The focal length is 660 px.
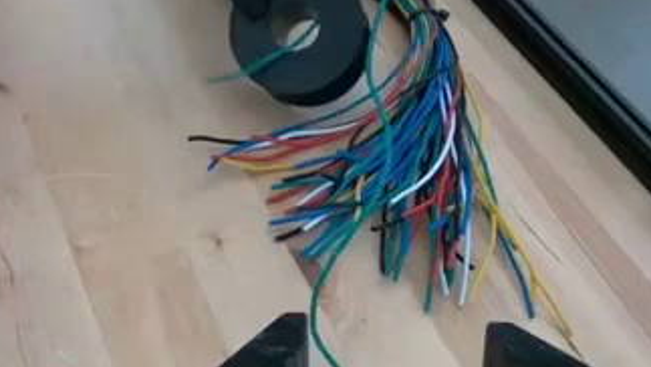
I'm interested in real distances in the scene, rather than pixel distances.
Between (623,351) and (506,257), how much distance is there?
0.069 meters

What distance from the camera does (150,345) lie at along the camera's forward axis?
9.67 inches

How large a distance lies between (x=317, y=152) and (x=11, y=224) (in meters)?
0.144

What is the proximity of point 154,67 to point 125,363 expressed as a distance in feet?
0.562

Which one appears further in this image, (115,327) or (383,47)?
(383,47)

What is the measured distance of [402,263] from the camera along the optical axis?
0.964ft

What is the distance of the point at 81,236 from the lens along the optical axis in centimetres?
27.1

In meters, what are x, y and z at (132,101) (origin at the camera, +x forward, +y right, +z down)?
(0.331, -0.096, -0.040)

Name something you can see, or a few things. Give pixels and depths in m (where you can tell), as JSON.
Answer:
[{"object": "teal strand", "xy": [331, 357]}, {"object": "coloured wires", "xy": [385, 170]}, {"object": "spool", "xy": [295, 39], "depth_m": 0.323}]

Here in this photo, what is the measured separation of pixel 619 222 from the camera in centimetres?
35.7

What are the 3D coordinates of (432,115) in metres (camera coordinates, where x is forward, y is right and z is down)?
(0.352, 0.057, -0.035)

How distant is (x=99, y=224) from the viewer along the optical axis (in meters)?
0.277

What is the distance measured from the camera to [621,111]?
15.77 inches

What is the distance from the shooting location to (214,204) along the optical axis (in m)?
0.299

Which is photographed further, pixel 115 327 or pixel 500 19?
pixel 500 19

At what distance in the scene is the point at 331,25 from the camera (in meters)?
0.318

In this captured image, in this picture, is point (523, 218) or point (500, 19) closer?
point (523, 218)

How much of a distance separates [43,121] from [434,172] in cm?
18.6
